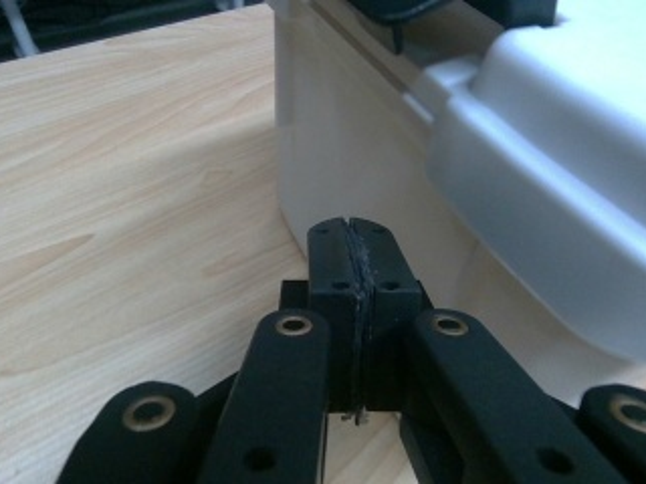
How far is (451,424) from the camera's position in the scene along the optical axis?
0.062m

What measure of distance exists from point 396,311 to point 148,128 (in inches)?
9.77

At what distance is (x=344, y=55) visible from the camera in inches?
5.13

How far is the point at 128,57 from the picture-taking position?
1.086ft

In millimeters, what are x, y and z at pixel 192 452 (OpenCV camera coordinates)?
(-17, 27, 56)

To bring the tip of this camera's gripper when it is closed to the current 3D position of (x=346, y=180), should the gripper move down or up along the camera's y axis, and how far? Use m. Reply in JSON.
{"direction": "up", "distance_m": 0.031}

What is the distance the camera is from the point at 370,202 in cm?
15.8

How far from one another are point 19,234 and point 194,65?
0.186m

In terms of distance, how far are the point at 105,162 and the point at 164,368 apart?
0.139 m

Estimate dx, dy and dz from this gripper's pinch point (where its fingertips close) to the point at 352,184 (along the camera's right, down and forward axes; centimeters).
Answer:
(0.6, -2.9, 5.2)

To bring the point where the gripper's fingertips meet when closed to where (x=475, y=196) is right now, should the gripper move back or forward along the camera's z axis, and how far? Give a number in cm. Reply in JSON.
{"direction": "back", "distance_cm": 2.9}

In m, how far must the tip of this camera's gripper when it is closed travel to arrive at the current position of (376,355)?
0.034

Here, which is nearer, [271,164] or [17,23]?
[271,164]

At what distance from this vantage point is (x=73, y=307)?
191 millimetres

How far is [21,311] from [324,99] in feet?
0.522

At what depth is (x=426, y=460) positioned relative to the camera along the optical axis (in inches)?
2.75

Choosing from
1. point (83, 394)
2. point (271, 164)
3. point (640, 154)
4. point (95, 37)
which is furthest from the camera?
point (95, 37)

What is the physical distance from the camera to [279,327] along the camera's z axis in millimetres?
74

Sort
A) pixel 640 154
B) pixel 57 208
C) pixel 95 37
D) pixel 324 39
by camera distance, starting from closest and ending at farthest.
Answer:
1. pixel 640 154
2. pixel 324 39
3. pixel 57 208
4. pixel 95 37

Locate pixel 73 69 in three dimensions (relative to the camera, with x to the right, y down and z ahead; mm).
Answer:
(-183, -127, 313)

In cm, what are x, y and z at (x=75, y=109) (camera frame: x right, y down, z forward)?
(-16.4, -8.8, 28.3)

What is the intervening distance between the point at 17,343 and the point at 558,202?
202 millimetres

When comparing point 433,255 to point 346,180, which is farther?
point 346,180

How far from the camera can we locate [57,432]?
157 mm

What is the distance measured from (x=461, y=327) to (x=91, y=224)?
206 mm

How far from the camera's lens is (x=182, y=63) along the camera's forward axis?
33.3cm

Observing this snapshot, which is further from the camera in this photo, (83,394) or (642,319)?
(83,394)
